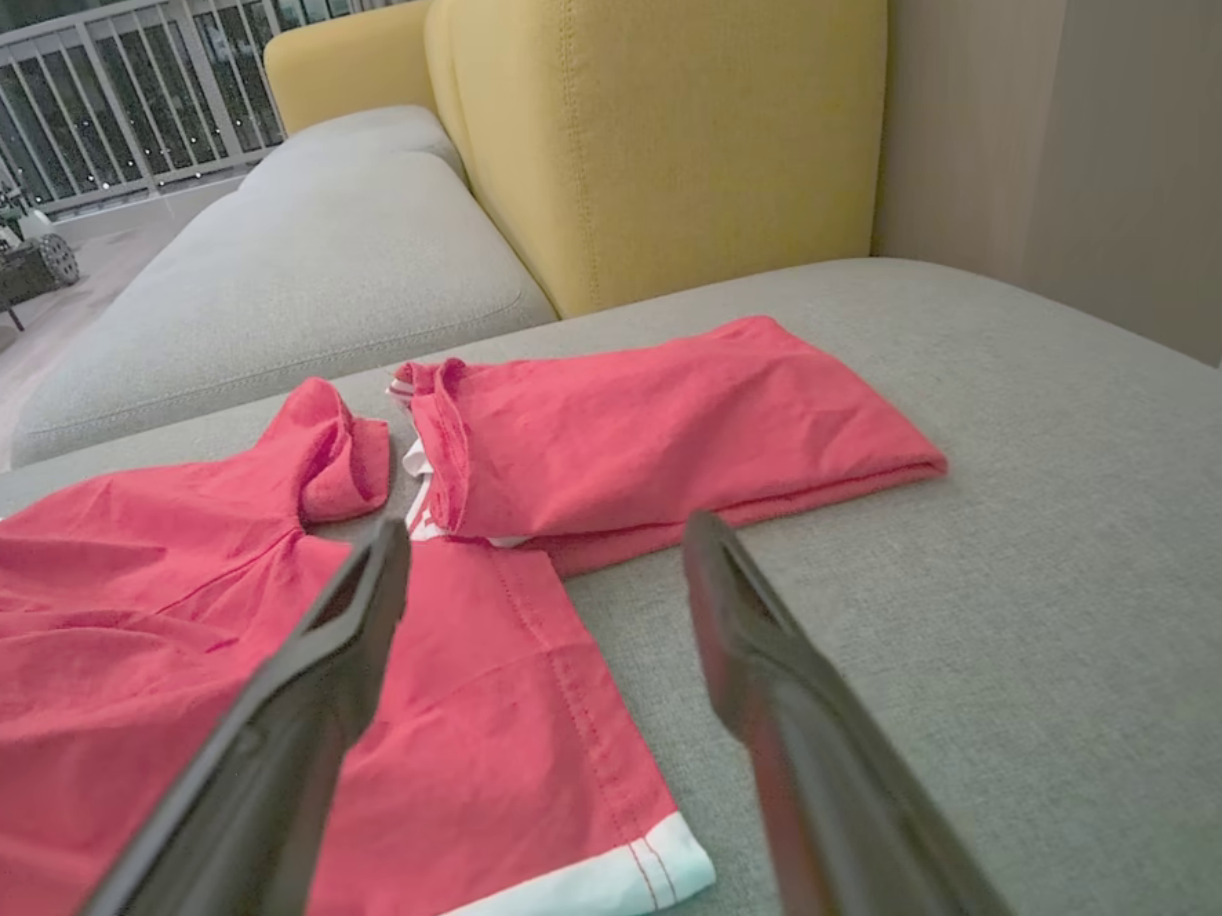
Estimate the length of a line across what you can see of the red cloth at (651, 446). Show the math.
Real size ≈ 19.7 cm
Opposite edges: (434, 476), (900, 413)
Size in pixels = √((900 − 434)² + (476 − 413)²) = 470 px
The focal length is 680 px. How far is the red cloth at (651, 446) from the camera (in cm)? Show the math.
Depth = focal length × real size / size in pixels = 680 × 19.7 / 470 = 28.5 cm
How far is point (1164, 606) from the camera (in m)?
0.217
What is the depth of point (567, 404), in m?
0.291
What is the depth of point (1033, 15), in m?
0.454
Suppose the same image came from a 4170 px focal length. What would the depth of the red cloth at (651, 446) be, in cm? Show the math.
Depth = focal length × real size / size in pixels = 4170 × 19.7 / 470 = 174.8 cm
